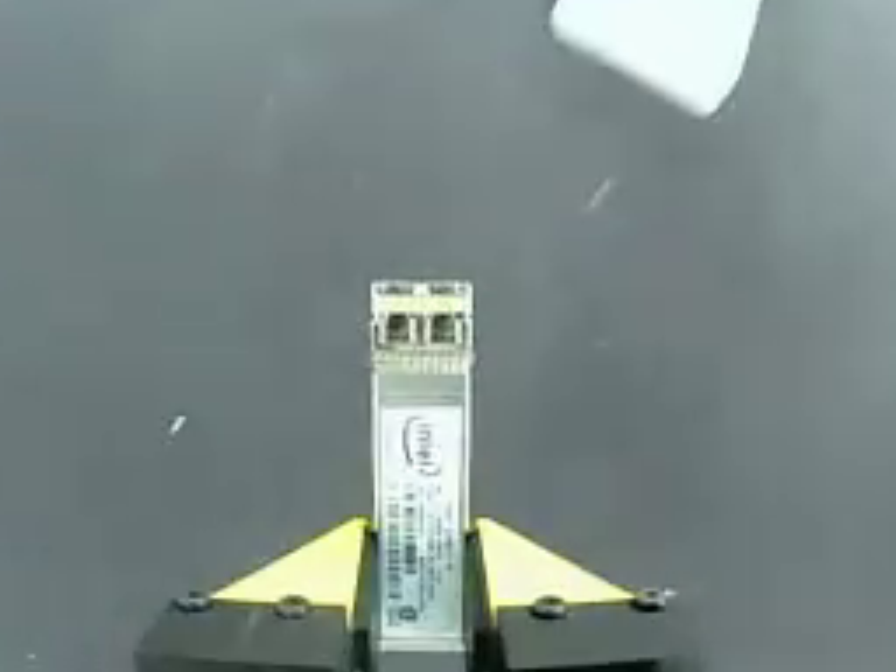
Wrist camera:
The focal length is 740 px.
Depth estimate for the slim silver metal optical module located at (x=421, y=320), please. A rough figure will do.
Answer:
11 centimetres
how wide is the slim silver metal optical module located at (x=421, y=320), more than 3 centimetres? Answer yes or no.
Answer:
no
